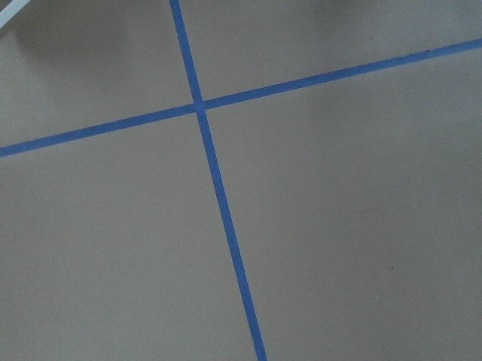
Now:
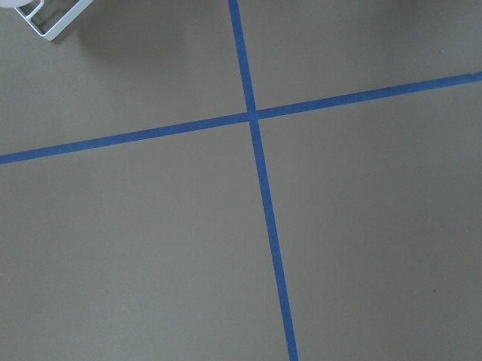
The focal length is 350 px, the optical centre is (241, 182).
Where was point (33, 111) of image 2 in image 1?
out of view
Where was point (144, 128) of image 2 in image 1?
[88, 126]
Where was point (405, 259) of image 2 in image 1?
[362, 238]
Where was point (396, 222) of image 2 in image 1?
[349, 202]
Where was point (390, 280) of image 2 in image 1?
[349, 260]
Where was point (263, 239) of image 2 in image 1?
[220, 230]
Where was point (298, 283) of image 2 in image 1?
[259, 273]
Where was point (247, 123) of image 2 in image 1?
[194, 114]
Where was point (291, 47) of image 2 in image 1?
[233, 39]
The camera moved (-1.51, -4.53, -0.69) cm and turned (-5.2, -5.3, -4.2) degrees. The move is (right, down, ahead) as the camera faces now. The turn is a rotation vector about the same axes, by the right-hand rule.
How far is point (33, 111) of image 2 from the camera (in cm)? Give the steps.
In image 1: out of view, so can't triangulate
Depth: about 38.4 cm
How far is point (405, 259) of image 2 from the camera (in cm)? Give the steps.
In image 1: (362, 238)
Lens distortion: small
Corrected for the turn = (362, 238) rotated by (5.2, 5.3, 4.2) degrees = (394, 217)
Shift in y = 217 - 259 = -42 px
Pixels from centre = 217 - 182 = 35 px
Depth = (focal length * move down - pixels from centre * move ahead) / shift = (350 * (-4.53) - 35 * (-0.69)) / (-42) = (-1585.5 - (-24.15)) / (-42) = -1561.35 / (-42) = 37.2 cm
